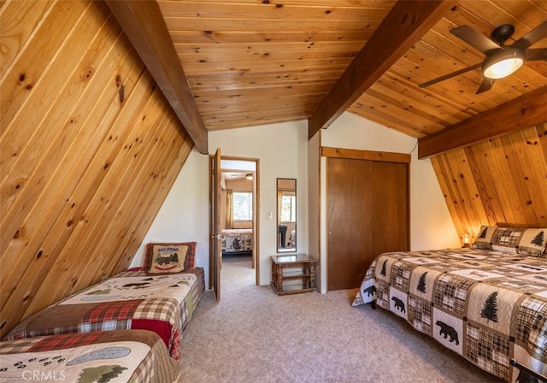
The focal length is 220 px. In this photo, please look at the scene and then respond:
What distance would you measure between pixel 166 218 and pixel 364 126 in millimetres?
3401

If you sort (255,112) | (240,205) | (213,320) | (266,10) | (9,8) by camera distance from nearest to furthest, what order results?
(9,8) → (266,10) → (213,320) → (255,112) → (240,205)

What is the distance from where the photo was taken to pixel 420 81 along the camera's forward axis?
8.09 feet

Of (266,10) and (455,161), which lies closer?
(266,10)

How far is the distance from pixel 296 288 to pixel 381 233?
1641 millimetres

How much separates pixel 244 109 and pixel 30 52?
224 centimetres

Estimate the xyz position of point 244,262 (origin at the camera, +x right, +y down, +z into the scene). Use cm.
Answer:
(-67, 162, 509)

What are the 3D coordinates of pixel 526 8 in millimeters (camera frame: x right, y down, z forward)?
(1744, -1260, 1544)

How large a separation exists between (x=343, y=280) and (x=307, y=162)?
78.0 inches

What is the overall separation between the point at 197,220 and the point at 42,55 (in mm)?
2729

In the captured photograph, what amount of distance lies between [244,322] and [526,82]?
3783mm

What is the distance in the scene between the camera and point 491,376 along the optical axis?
1.67 meters

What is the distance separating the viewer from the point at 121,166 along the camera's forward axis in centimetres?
182

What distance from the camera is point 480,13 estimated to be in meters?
1.62

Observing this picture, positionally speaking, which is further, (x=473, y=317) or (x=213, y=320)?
(x=213, y=320)

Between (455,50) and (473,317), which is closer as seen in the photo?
(473,317)

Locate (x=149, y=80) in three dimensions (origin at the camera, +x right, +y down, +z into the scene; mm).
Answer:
(-889, -791, 1599)

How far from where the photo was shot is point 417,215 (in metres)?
3.80

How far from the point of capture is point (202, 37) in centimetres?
164

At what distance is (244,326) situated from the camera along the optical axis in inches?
93.9

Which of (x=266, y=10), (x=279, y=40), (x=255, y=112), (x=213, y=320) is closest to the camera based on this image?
(x=266, y=10)

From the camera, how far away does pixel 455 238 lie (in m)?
4.03

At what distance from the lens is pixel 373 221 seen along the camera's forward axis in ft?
11.8
